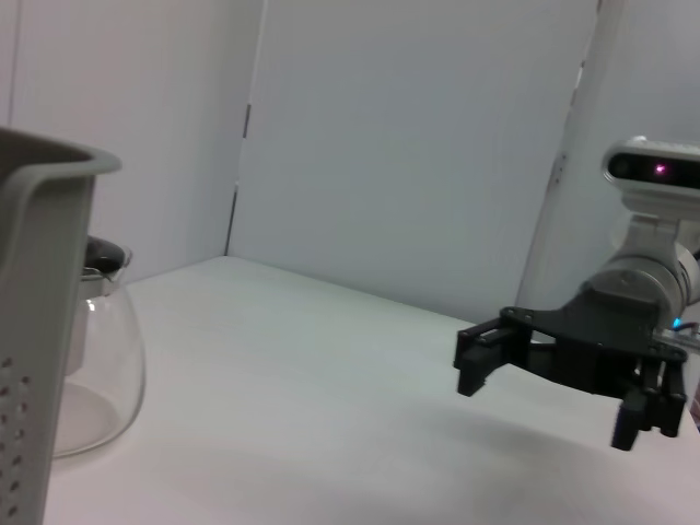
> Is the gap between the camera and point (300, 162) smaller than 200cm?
yes
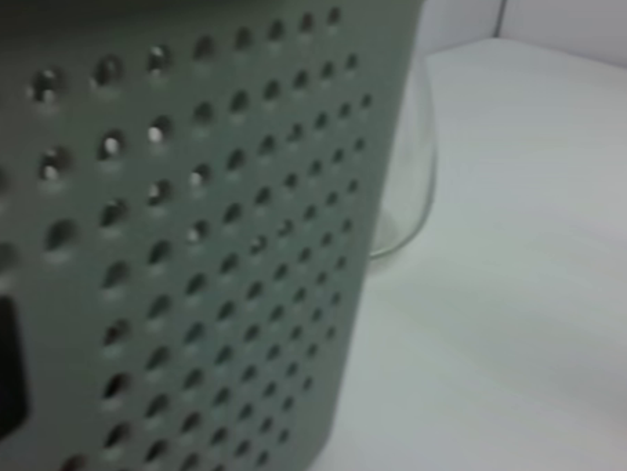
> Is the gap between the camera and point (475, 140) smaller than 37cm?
no
